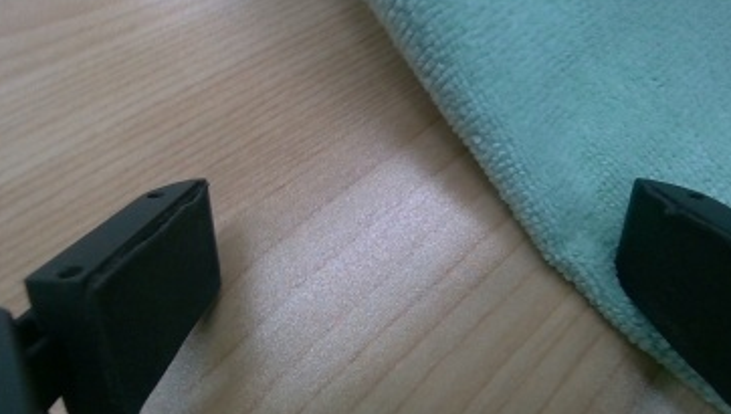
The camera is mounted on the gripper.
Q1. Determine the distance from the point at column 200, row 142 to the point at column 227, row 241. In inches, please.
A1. 1.1in.

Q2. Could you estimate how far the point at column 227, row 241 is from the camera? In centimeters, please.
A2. 10.3cm.

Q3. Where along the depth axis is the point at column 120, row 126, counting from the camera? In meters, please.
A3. 0.116m.

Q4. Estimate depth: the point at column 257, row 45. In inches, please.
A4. 4.9in.

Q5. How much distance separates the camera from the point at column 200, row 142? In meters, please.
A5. 0.114m.

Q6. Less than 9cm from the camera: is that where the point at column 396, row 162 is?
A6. No.

